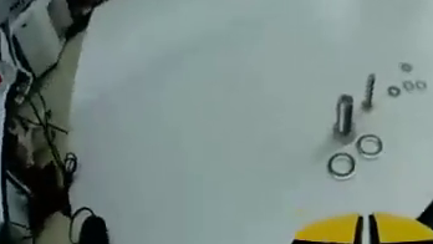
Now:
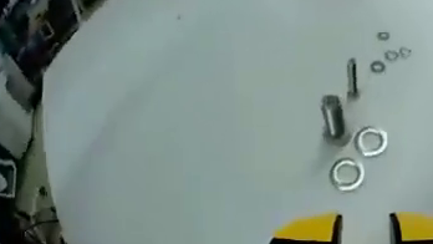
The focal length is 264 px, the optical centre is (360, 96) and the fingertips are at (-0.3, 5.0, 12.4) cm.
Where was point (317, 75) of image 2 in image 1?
[341, 83]
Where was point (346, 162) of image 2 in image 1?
[344, 157]
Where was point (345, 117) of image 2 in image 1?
[354, 120]
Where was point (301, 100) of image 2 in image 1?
[319, 99]
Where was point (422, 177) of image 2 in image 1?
[405, 187]
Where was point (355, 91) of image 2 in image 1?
[369, 103]
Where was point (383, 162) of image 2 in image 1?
[376, 165]
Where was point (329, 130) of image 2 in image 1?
[338, 126]
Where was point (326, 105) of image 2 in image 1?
[341, 103]
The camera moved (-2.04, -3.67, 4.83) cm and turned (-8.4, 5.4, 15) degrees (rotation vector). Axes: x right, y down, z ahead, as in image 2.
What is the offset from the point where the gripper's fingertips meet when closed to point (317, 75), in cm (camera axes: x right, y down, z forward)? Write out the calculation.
Match in image 1: (341, 83)
Lens distortion: small
Without the rotation = (341, 83) rotated by (8.4, -5.4, -15) degrees = (307, 53)
Shift in y = 53 - 75 = -22 px
Pixels from centre = 53 - 96 = -43 px
Depth = (focal length * move down - pixels from centre * move ahead) / shift = (264 * (-3.67) - (-43) * 4.83) / (-22) = (-968.88 - (-207.69)) / (-22) = -761.19 / (-22) = 34.6 cm
Right of the camera: about -5.6 cm
Down from the camera: about -2.9 cm
From the fingertips = (right, down, depth) - fingertips = (-5.6, -2.9, 34.6) - (-0.3, 5.0, 12.4) = (-5.3, -7.9, 22.2) cm
Between the fingers? no
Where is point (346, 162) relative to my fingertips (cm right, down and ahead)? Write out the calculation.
Match in image 1: (344, 157)
Lens distortion: small
Without the rotation = (344, 157) rotated by (8.4, -5.4, -15) degrees = (331, 123)
Shift in y = 123 - 162 = -39 px
Pixels from centre = 123 - 96 = 27 px
Depth = (focal length * move down - pixels from centre * move ahead) / shift = (264 * (-3.67) - 27 * 4.83) / (-39) = (-968.88 - 130.41) / (-39) = -1099.29 / (-39) = 28.2 cm
Right of the camera: about -1.5 cm
Down from the camera: about 7.2 cm
From the fingertips = (right, down, depth) - fingertips = (-1.5, 7.2, 28.2) - (-0.3, 5.0, 12.4) = (-1.2, 2.2, 15.8) cm
Between the fingers? no
